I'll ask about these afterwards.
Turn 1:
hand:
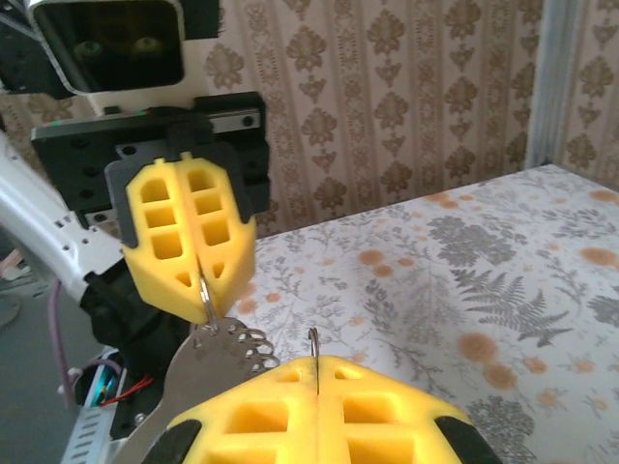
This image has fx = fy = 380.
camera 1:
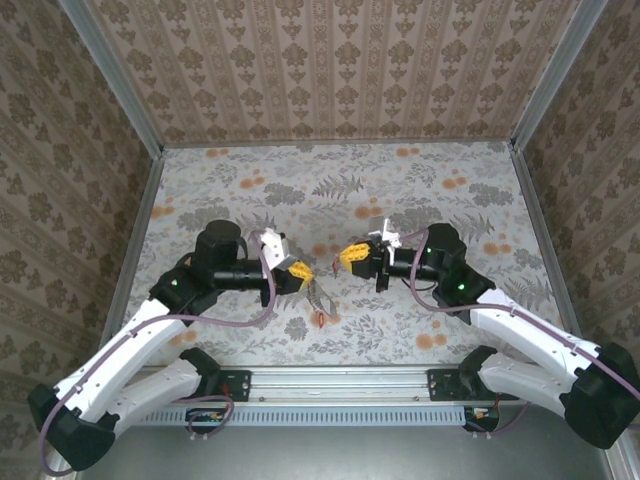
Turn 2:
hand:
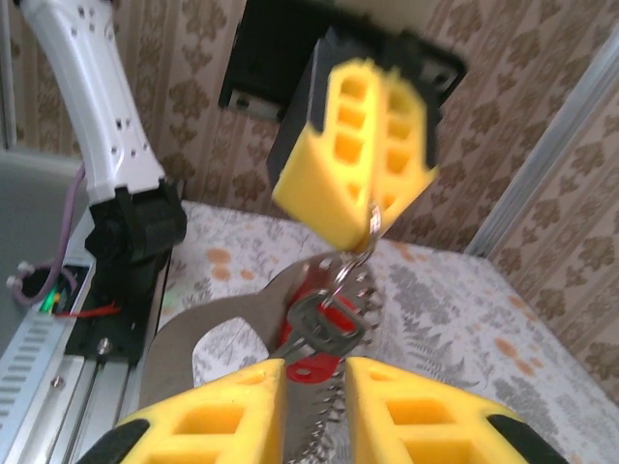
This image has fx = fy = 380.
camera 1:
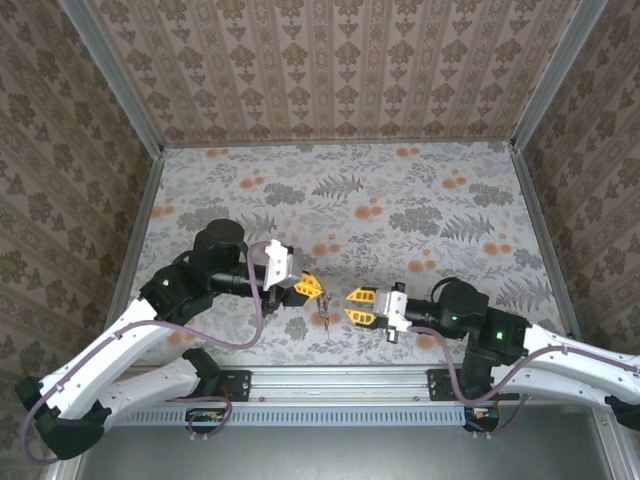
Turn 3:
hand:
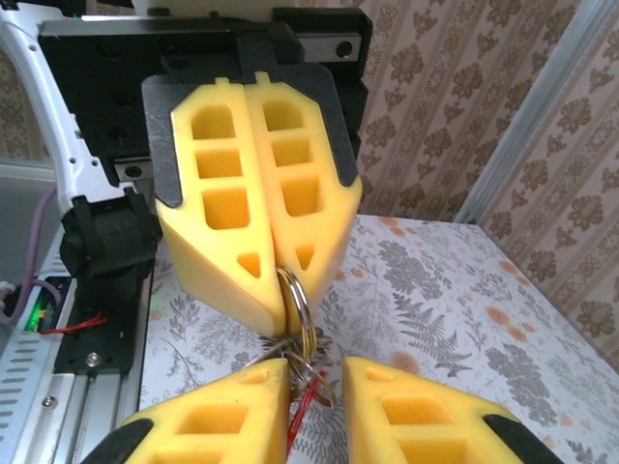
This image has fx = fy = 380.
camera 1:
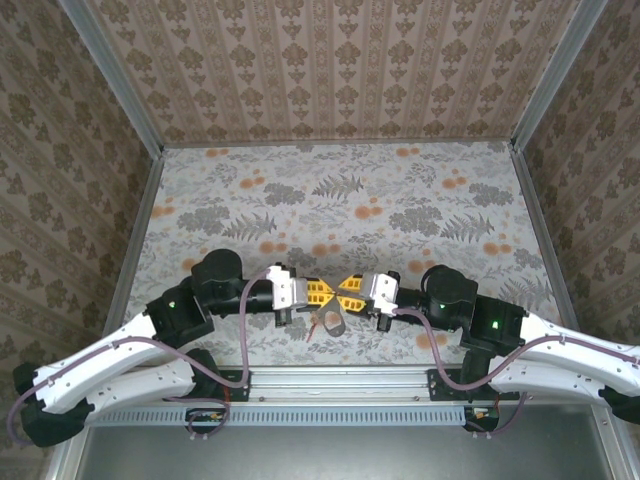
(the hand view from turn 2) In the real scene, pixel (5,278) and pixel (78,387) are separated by 17.1 centimeters, point to point.
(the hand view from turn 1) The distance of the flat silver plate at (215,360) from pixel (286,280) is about 43.4 centimeters.
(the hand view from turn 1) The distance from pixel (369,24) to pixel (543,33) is 33.5 centimeters.
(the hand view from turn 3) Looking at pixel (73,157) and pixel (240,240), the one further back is pixel (73,157).
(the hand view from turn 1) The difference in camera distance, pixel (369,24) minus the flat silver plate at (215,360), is 49.1 centimeters.
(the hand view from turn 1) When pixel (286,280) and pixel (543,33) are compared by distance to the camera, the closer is pixel (286,280).
